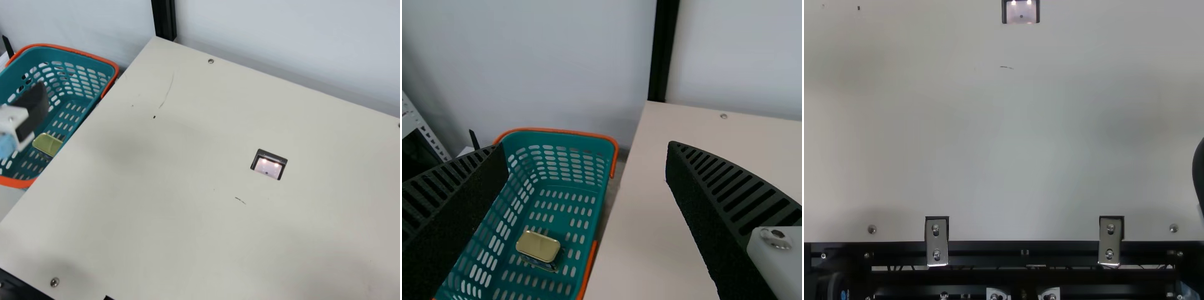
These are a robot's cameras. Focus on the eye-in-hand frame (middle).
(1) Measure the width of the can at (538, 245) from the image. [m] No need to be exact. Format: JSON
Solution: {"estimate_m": 0.06}
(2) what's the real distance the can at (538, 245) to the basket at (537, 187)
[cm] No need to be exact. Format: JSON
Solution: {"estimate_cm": 19}
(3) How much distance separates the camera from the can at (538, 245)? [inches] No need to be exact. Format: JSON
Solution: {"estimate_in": 20}
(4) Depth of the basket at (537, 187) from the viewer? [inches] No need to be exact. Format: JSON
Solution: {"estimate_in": 26}
